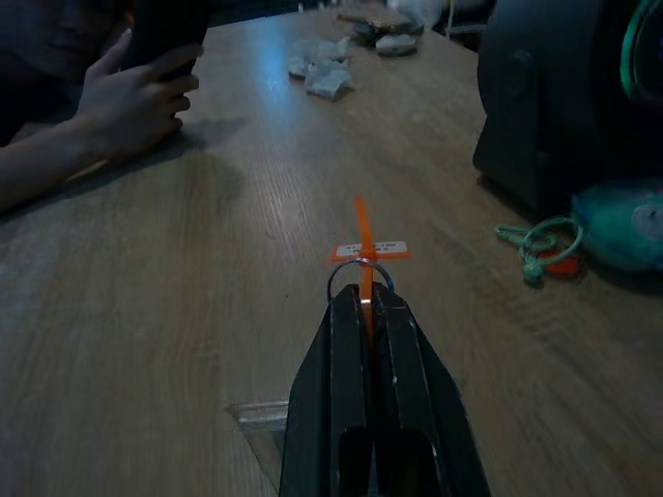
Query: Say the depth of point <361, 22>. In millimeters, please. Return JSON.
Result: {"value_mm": 716}
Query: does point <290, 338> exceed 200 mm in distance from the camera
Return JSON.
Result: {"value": true}
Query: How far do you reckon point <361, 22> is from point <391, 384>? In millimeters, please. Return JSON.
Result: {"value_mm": 764}
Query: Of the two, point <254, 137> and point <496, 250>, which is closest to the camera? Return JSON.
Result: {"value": "point <496, 250>"}
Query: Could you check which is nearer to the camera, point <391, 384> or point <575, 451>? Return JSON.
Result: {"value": "point <391, 384>"}
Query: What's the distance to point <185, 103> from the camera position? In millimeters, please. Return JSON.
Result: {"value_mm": 485}
